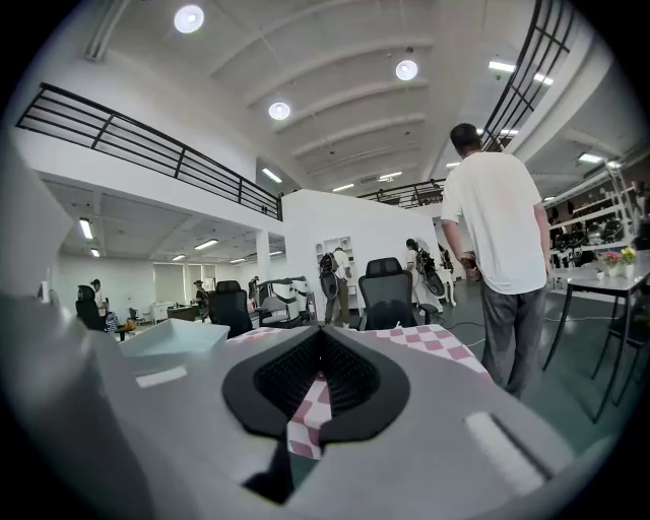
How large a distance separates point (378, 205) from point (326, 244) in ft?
5.479

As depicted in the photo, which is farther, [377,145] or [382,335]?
[377,145]

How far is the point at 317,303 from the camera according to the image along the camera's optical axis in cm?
354.9

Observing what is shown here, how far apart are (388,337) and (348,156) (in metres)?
7.701

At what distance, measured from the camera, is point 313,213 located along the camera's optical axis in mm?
4299

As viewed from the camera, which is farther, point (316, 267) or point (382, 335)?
point (316, 267)

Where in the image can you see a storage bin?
[174, 338]

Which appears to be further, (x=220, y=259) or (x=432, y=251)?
(x=220, y=259)

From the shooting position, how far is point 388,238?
3.535 meters

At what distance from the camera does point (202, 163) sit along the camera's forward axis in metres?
2.530

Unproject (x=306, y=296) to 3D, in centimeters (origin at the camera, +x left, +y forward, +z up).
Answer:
(42.2, 372.8, -100.8)

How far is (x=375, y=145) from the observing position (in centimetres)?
579.2

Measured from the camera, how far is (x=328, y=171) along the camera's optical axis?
7240 millimetres

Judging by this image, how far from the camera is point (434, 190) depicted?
15.436 ft

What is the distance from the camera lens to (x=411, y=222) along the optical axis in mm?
3410

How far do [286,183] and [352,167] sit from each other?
3.406 metres

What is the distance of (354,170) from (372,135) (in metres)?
2.104

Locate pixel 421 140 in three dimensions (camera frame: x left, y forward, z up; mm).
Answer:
(-4383, 5183, 5100)
